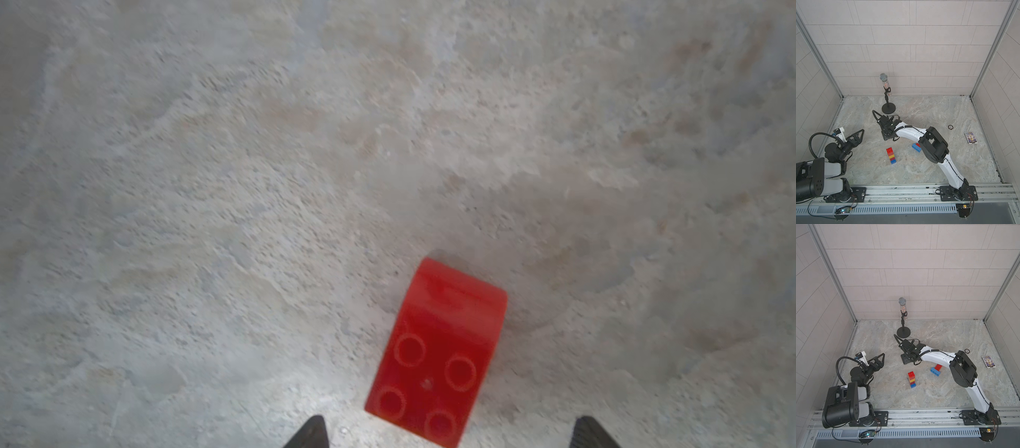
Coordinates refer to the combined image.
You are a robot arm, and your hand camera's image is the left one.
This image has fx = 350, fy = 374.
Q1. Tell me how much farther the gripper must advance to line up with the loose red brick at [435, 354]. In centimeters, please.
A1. For the fingertips to be even with the loose red brick at [435, 354], the arm must advance 1.8cm.

